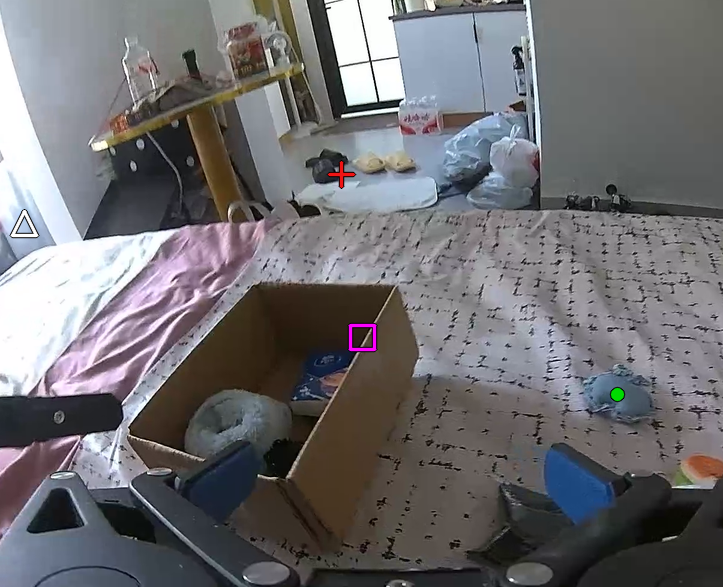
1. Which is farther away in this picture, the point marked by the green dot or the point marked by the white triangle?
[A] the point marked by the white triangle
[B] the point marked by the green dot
[A]
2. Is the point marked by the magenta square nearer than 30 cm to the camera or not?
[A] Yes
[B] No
[B]
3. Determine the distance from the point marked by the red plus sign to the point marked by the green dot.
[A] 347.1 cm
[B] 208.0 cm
[B]
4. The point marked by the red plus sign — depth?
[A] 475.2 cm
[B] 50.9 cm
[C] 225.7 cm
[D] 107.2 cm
[C]
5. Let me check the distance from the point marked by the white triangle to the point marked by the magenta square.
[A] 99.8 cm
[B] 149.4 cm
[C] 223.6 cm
[C]
